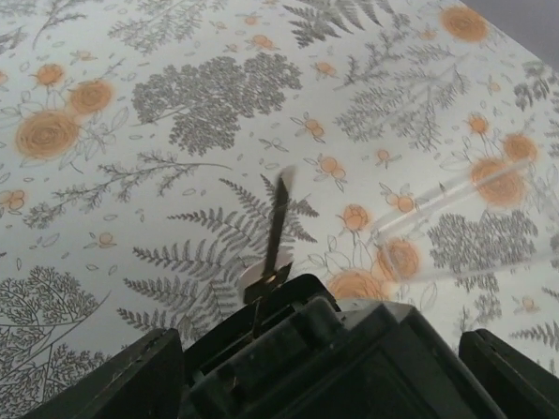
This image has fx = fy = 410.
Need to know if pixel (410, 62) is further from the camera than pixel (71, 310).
yes
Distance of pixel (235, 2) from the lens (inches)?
It's about 14.3 inches away.
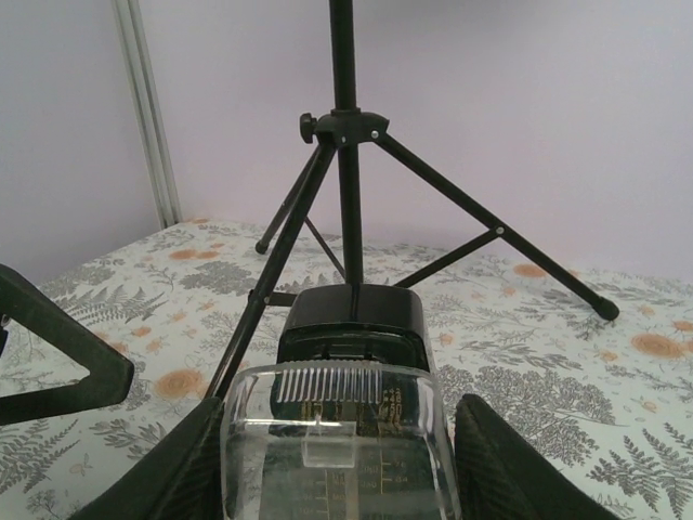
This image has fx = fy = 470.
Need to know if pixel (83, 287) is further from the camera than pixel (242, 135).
no
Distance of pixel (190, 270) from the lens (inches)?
It's about 25.6 inches away.
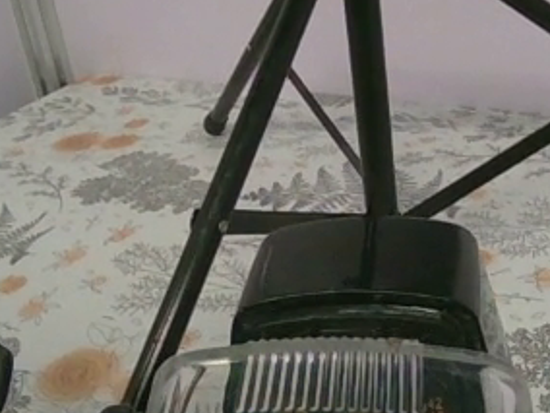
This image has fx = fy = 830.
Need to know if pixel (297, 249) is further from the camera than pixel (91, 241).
no
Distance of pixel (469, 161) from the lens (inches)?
It's about 23.4 inches away.
